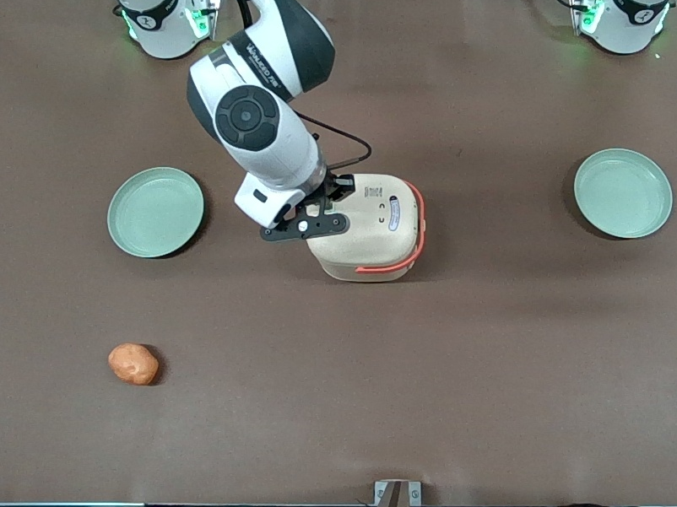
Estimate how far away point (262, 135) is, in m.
0.57
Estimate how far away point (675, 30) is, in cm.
128.8
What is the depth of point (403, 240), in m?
0.93
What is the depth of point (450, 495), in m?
0.95
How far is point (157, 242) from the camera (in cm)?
113.6
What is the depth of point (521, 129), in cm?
121.3
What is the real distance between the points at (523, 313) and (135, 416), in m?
0.75
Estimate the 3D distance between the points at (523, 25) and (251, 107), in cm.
93.0
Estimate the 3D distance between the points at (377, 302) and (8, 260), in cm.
75.9
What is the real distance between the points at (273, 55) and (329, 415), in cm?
66.5
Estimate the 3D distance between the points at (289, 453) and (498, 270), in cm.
51.8
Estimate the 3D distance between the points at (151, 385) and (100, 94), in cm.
67.0
